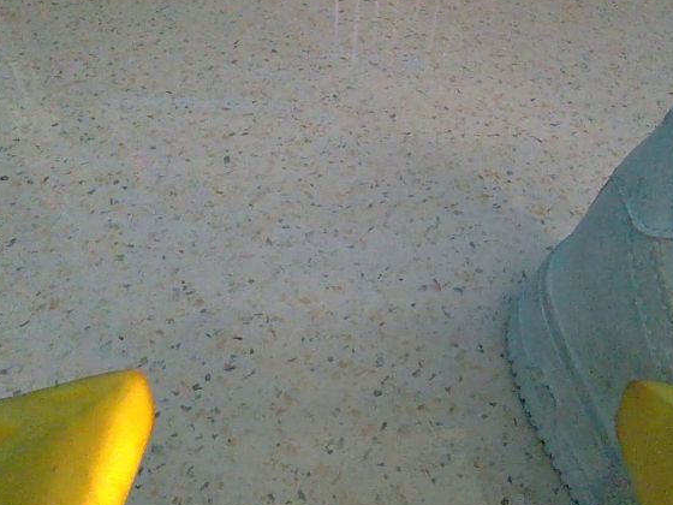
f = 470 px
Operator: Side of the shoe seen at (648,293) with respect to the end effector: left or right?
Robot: Right
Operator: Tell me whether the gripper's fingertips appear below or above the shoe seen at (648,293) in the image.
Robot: Below
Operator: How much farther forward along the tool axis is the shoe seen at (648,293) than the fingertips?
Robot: 21 mm
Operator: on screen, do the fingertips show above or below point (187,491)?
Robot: Above
